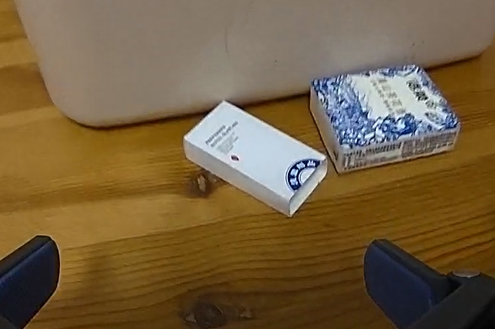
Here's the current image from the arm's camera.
1. From where this photo was taken, how far away is the white rectangular cardboard box at [229, 144]? No need to be exact.
228 mm
2. Determine the length of the white rectangular cardboard box at [229, 144]. No need to be exact.
62 mm
3. I'm about to grab the white rectangular cardboard box at [229, 144]. How wide is it? No need to be exact.
33 mm
